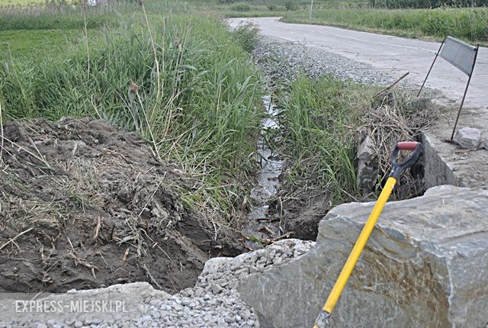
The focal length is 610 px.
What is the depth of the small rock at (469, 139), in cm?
517.6
